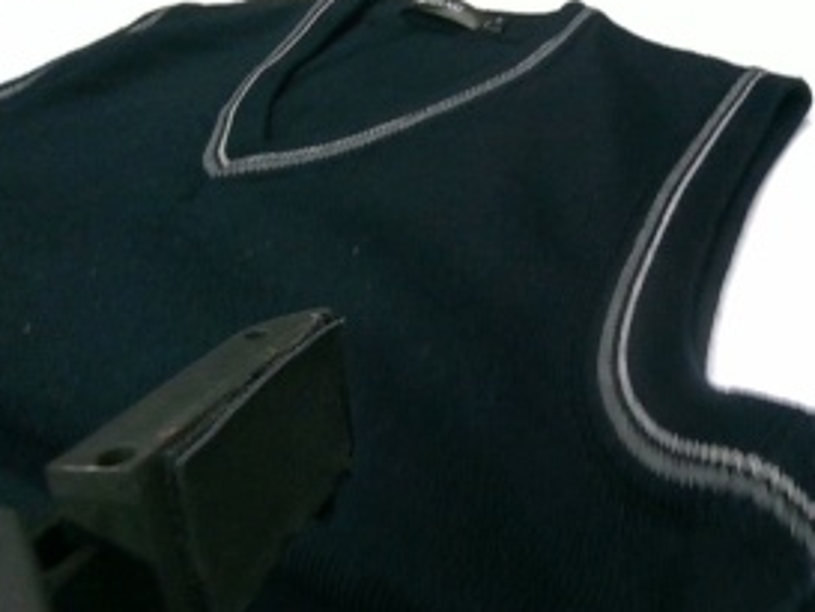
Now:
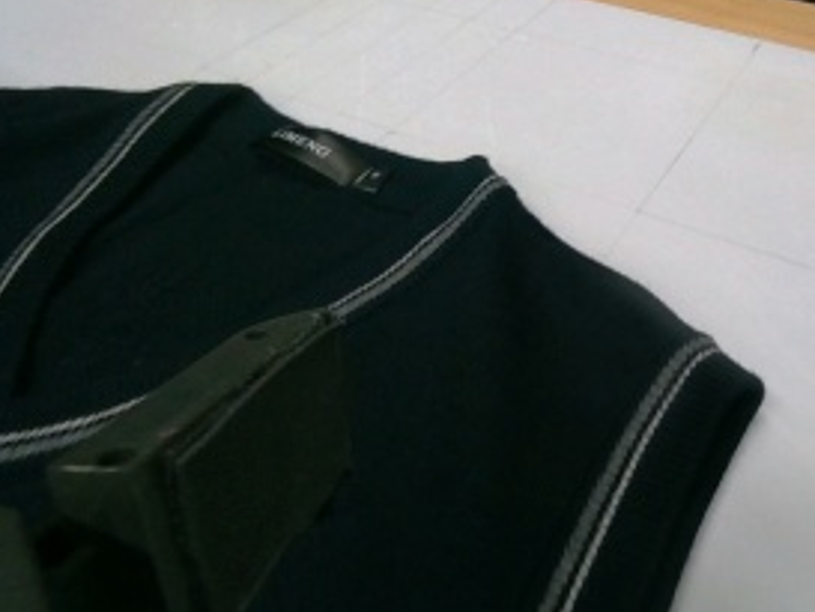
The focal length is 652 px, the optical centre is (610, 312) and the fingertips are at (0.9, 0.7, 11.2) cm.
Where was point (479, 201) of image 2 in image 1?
[576, 26]
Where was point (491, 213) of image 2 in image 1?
[587, 31]
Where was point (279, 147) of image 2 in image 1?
[424, 9]
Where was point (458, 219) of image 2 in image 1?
[563, 35]
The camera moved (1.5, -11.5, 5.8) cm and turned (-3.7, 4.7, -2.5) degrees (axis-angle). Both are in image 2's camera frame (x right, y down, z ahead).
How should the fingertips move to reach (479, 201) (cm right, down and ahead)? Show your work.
Match in image 1: (576, 26)
Lens distortion: small
Without the rotation = (576, 26) rotated by (3.7, -4.7, 2.5) degrees = (534, -30)
Parallax in y = -30 - 201 = -231 px
Pixels from centre = -30 - 312 = -342 px
Depth = (focal length × move down - pixels from centre × move ahead) / parallax = (652 × (-11.5) - (-342) × 5.8) / (-231) = (-7498 - (-1983.6)) / (-231) = -5514.4 / (-231) = 23.9 cm
Right of the camera = (x - centre x) × depth / focal length = (479 - 610) × 23.9 / 652 = -4.8 cm
Down from the camera = (y - centre y) × depth / focal length = (201 - 312) × 23.9 / 652 = -4.1 cm
Offset = (right, down, depth) - fingertips = (-4.8, -4.1, 23.9) - (0.9, 0.7, 11.2) = (-5.7, -4.8, 12.7) cm
Would closing now pinch that exact spot? no
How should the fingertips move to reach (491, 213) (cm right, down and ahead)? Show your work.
Match in image 1: (587, 31)
Lens distortion: small
Without the rotation = (587, 31) rotated by (3.7, -4.7, 2.5) degrees = (545, -24)
Parallax in y = -24 - 213 = -237 px
Pixels from centre = -24 - 312 = -336 px
Depth = (focal length × move down - pixels from centre × move ahead) / parallax = (652 × (-11.5) - (-336) × 5.8) / (-237) = (-7498 - (-1948.8)) / (-237) = -5549.2 / (-237) = 23.4 cm
Right of the camera = (x - centre x) × depth / focal length = (491 - 610) × 23.4 / 652 = -4.3 cm
Down from the camera = (y - centre y) × depth / focal length = (213 - 312) × 23.4 / 652 = -3.6 cm
Offset = (right, down, depth) - fingertips = (-4.3, -3.6, 23.4) - (0.9, 0.7, 11.2) = (-5.2, -4.3, 12.2) cm
Would closing now pinch that exact spot? no
